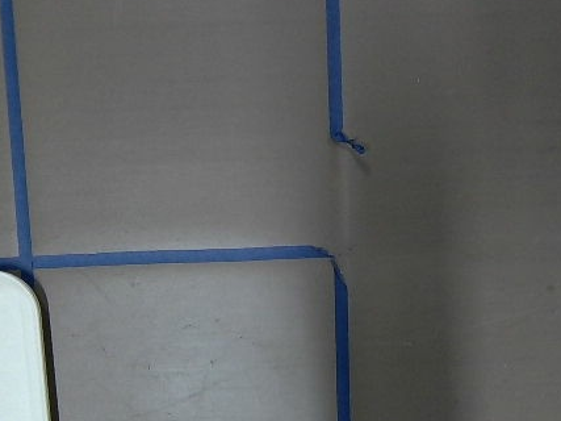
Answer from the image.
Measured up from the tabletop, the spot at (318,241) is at 0 millimetres.
